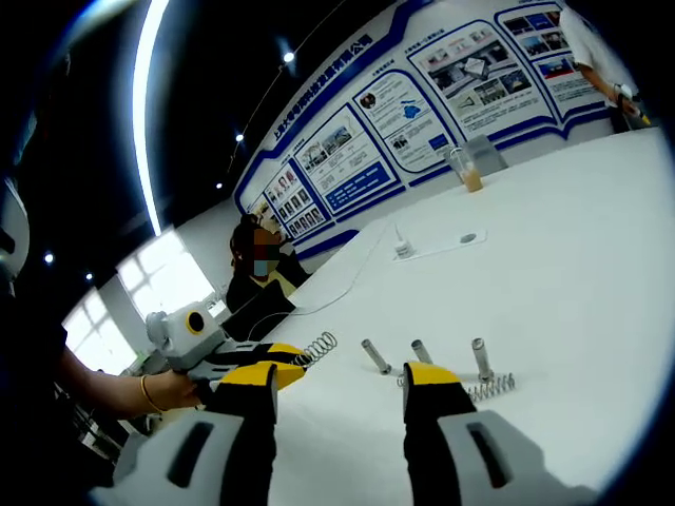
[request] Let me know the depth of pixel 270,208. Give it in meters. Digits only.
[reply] 3.915
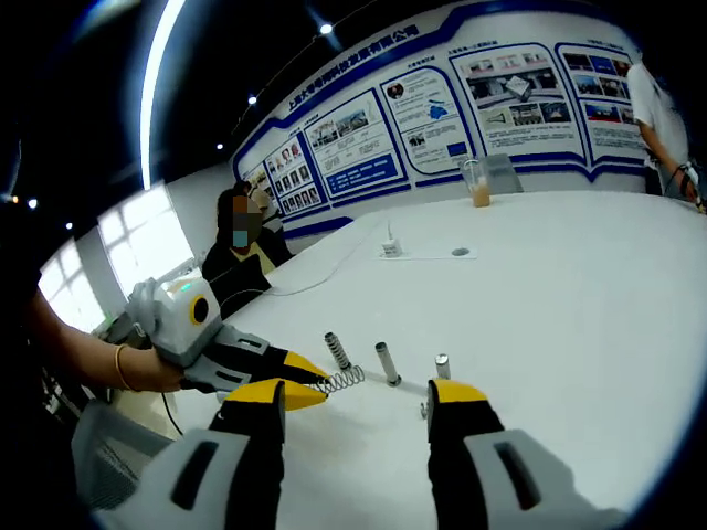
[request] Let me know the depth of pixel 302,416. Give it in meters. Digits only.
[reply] 0.229
